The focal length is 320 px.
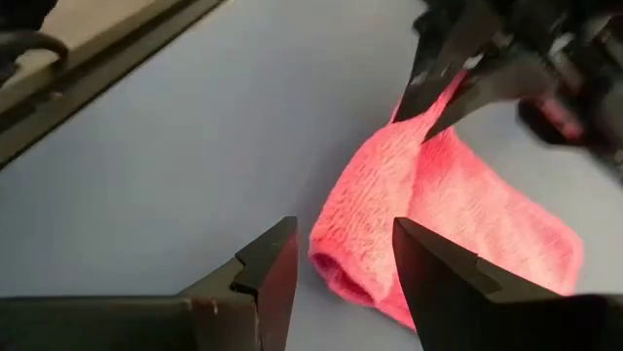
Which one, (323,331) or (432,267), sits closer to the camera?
(432,267)

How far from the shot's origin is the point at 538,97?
18.5cm

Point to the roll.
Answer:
[347, 263]

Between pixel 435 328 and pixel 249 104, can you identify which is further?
pixel 249 104

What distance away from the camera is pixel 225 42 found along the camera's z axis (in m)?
0.22

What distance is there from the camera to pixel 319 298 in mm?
167

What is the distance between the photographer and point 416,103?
18.1cm

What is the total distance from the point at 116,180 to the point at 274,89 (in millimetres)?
125

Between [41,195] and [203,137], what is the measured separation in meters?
0.08

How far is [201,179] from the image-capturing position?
0.16 m

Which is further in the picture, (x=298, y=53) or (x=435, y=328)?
(x=298, y=53)

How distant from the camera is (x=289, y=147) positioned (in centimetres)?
20.9

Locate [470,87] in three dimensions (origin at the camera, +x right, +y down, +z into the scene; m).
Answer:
(0.092, -0.051, 0.180)

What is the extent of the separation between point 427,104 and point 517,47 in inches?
2.30

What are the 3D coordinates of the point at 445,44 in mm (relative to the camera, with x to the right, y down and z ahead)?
(74, -72, 171)

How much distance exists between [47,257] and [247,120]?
0.12 m

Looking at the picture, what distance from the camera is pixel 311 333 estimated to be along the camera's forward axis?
155mm

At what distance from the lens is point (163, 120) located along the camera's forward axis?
6.54 inches
